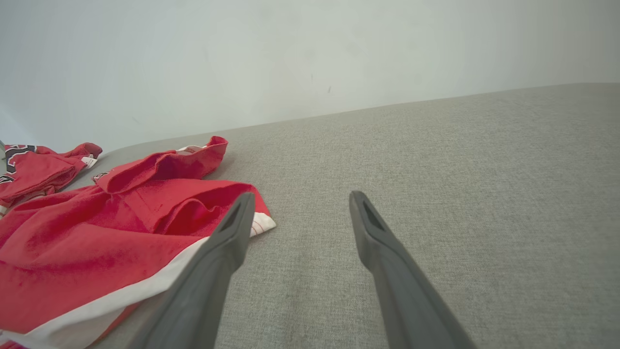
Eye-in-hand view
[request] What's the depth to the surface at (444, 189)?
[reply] Around 19.4 cm.
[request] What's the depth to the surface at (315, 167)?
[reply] Around 25.8 cm.
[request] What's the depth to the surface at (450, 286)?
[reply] Around 13.8 cm.
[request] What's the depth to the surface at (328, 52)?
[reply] Around 49.1 cm.
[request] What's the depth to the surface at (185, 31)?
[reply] Around 52.0 cm.
